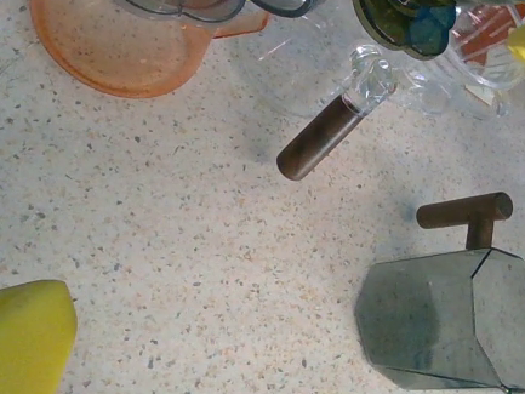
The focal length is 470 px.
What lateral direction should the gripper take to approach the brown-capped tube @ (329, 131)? right
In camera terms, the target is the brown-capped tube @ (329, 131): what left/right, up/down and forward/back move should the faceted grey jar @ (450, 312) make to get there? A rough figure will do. left 72mm, then up 107mm, then forward 1mm
